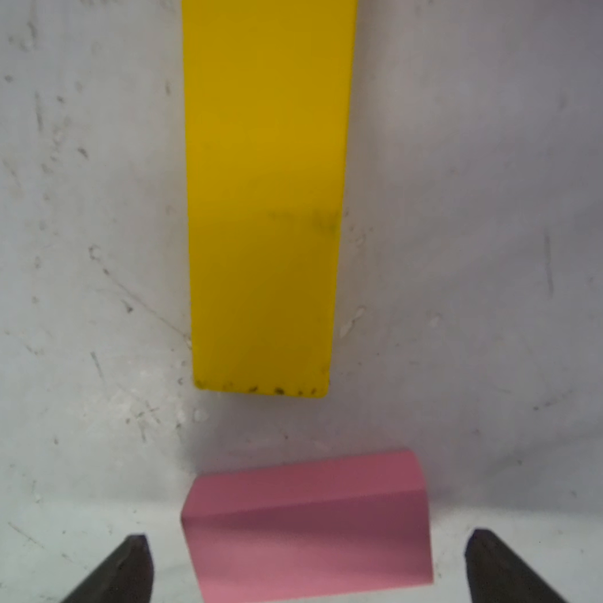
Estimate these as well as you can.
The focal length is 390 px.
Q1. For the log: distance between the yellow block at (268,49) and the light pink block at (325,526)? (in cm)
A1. 9.6 centimetres

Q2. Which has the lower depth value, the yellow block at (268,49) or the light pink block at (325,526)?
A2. the yellow block

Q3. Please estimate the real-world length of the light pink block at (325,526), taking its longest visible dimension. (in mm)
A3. 60 millimetres

